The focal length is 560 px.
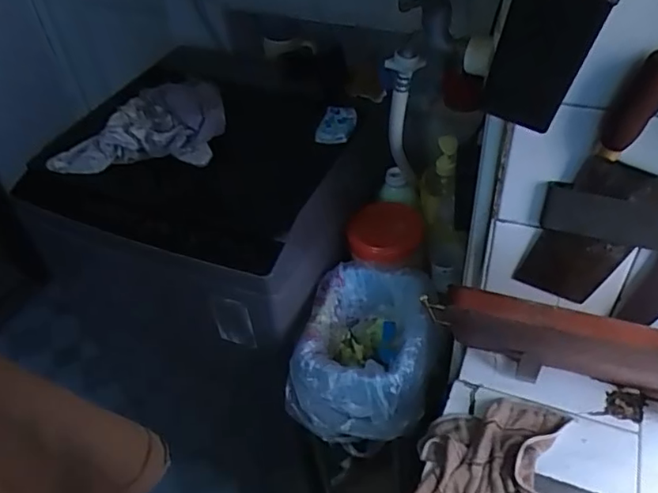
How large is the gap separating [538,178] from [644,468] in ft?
1.181

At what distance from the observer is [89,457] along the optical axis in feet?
1.125

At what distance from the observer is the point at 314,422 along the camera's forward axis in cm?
80.7

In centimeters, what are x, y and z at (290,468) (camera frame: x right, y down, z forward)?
(-8.6, 50.4, 126.5)

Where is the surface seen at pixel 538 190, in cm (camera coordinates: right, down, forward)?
(22.1, -5.9, 57.5)

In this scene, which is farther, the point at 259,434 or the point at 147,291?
the point at 147,291

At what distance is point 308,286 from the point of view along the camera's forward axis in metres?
0.868

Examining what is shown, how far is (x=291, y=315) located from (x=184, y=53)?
658 millimetres

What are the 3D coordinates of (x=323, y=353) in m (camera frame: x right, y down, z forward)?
(-0.008, 0.154, 0.803)

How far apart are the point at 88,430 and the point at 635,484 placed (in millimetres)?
580

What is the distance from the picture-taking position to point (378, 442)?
0.795m

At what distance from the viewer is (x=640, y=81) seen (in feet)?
1.481

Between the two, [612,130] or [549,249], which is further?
[549,249]

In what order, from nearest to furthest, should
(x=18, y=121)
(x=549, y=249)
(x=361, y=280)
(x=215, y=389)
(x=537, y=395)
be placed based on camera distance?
(x=549, y=249) → (x=537, y=395) → (x=361, y=280) → (x=215, y=389) → (x=18, y=121)

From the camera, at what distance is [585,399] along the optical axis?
27.16 inches

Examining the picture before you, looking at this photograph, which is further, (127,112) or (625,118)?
(127,112)

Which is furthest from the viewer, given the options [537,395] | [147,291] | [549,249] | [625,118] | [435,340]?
[147,291]

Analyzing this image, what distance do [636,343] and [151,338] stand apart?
5.087ft

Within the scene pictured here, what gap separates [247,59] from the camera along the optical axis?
105.0 cm

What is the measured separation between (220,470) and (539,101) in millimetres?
1134

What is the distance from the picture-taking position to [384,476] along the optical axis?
1074 millimetres

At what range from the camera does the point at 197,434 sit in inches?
50.72

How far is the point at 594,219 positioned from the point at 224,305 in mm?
520
